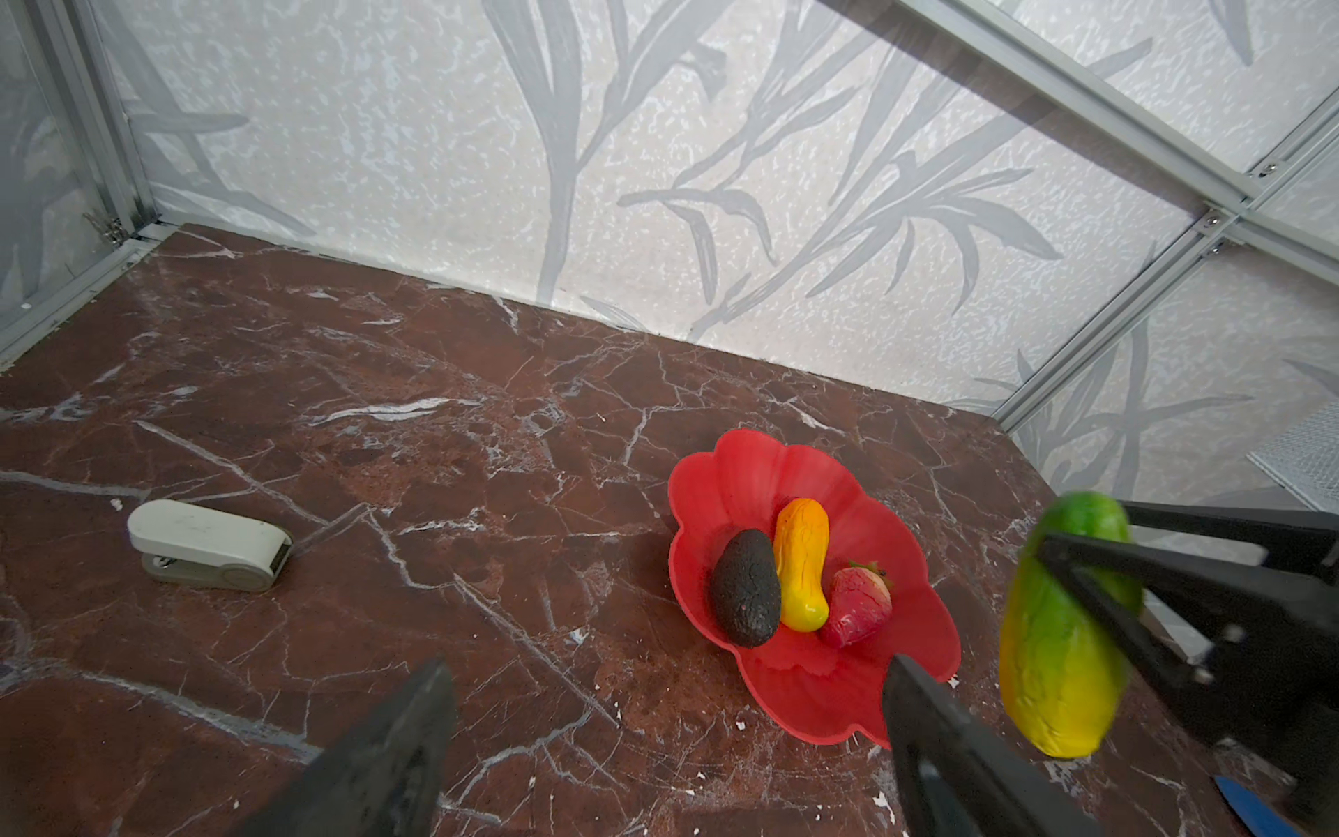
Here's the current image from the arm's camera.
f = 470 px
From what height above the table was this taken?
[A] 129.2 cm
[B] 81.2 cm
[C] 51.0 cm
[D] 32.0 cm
D
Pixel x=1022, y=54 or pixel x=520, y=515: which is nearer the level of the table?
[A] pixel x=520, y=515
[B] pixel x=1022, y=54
A
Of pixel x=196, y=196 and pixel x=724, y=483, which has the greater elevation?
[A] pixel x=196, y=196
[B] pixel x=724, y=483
B
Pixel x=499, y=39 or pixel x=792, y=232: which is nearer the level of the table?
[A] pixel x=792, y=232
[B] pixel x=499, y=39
A
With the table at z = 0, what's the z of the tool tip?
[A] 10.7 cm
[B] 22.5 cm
B
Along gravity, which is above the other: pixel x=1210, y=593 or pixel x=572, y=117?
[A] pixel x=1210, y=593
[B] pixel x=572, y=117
A
